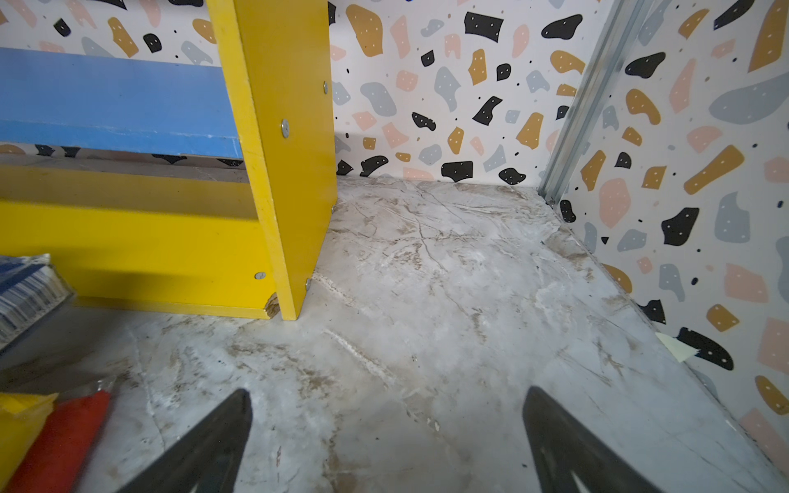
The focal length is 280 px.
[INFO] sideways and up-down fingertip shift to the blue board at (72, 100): 0.197 metres left and 0.085 metres up
